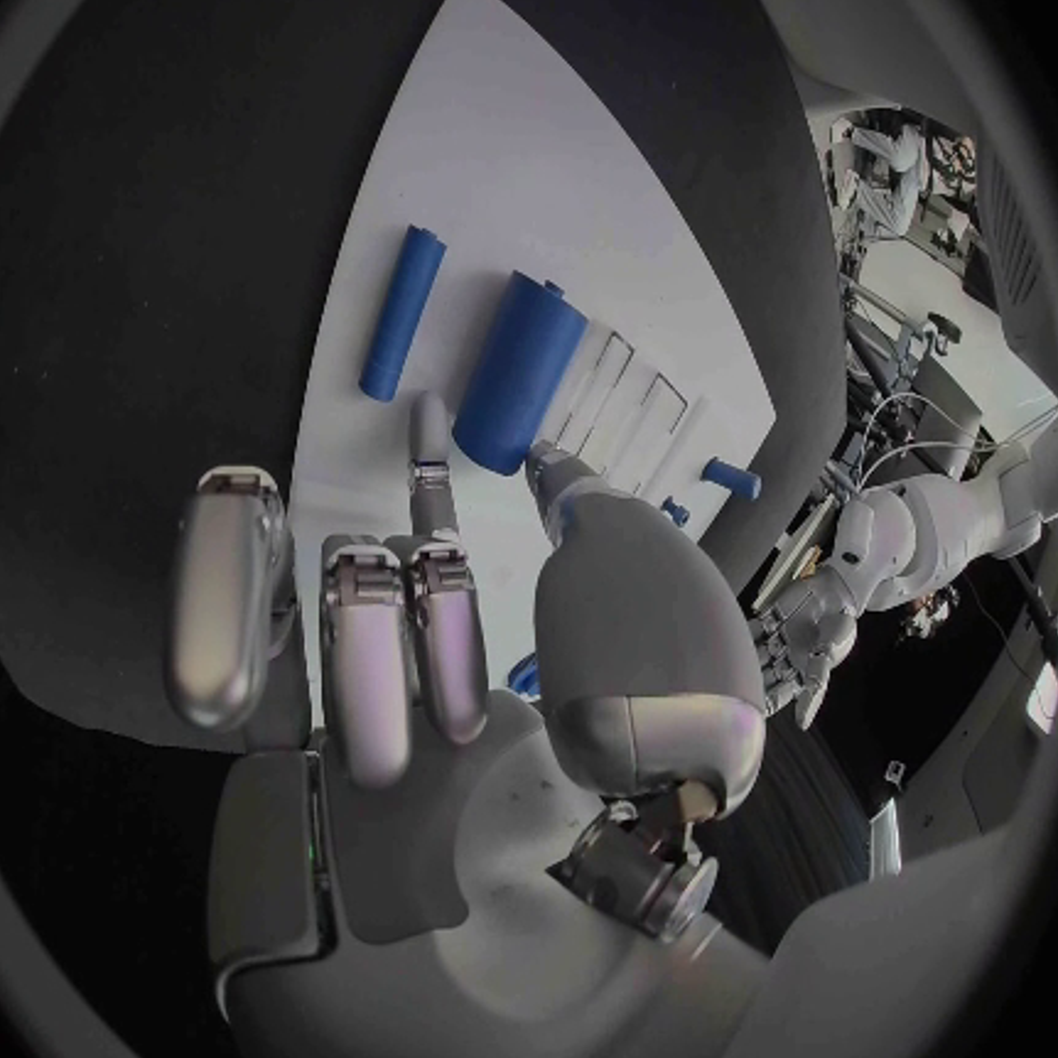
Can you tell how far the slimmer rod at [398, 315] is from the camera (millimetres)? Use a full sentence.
Relative to the camera, the slimmer rod at [398, 315] sits at a depth of 101 millimetres.
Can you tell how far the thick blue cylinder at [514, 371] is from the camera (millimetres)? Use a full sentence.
Relative to the camera, the thick blue cylinder at [514, 371] sits at a depth of 112 millimetres.
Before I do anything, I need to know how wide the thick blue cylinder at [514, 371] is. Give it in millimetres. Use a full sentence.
Measured across, the thick blue cylinder at [514, 371] comes to 29 millimetres.
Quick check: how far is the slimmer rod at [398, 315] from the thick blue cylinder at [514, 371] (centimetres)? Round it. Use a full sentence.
The segment joining the slimmer rod at [398, 315] and the thick blue cylinder at [514, 371] has a length of 4 centimetres.
